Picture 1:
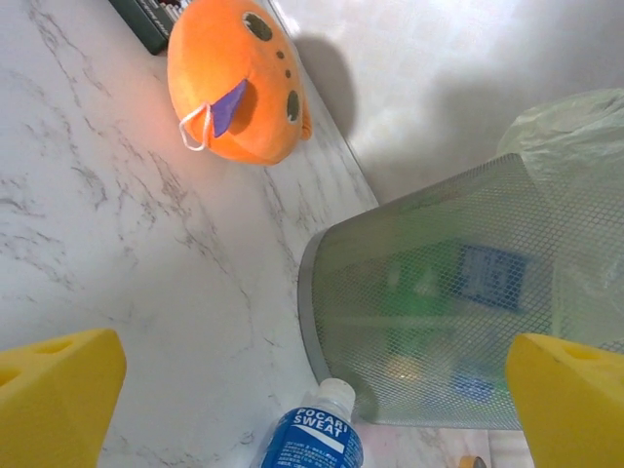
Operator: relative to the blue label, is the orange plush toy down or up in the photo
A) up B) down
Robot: A)
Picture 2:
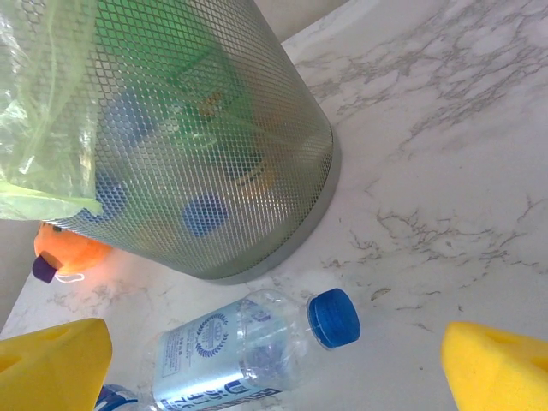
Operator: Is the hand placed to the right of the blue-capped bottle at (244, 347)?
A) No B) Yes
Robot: B)
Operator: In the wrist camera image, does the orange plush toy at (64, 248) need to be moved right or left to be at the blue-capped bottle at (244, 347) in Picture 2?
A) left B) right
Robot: B)
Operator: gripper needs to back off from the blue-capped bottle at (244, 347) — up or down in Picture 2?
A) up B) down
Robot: A)
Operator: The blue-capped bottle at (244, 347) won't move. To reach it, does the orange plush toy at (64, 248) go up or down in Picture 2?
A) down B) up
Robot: A)
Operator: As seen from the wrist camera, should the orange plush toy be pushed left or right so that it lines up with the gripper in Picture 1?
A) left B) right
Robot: B)
